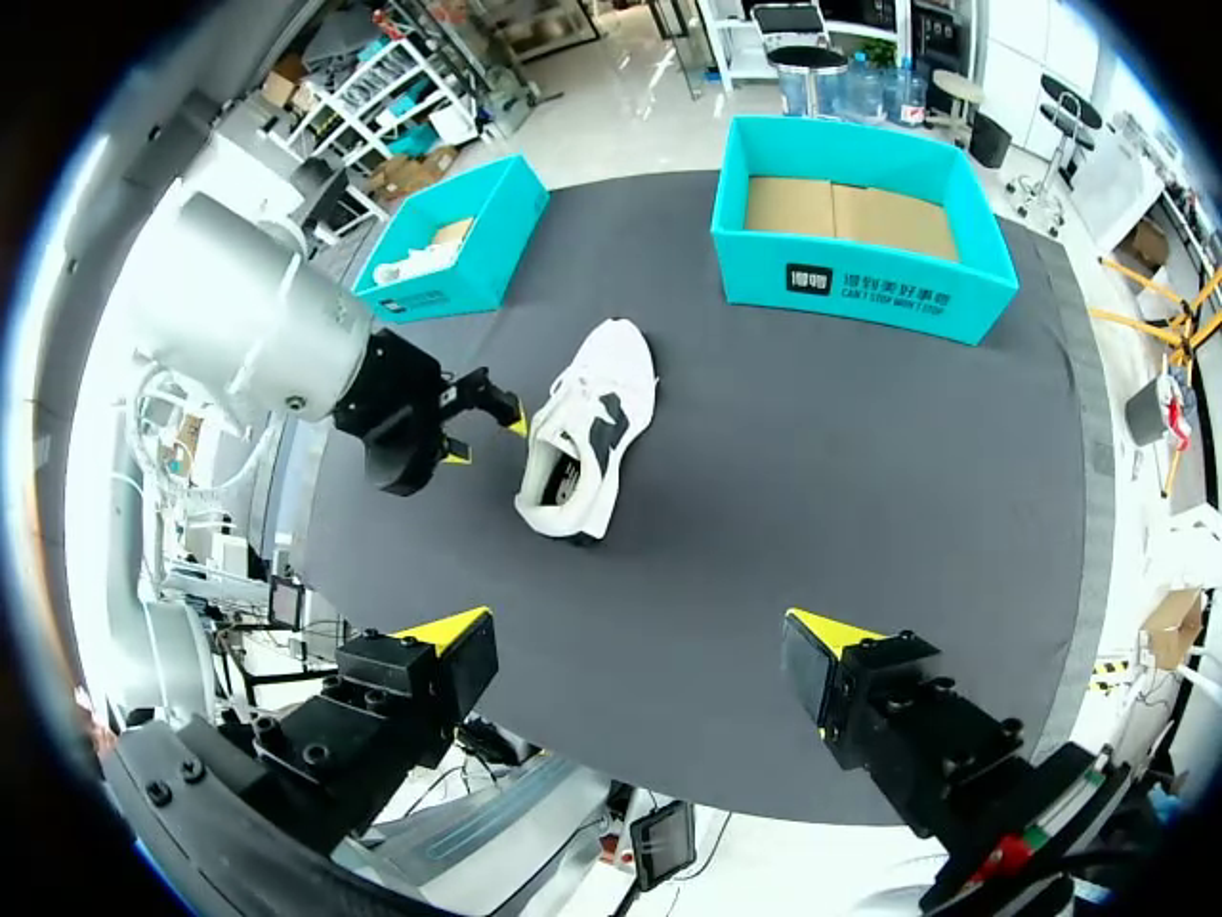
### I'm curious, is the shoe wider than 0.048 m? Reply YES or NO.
YES.

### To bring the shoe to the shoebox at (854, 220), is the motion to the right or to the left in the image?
Right.

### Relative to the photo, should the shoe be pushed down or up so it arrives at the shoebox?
Up.

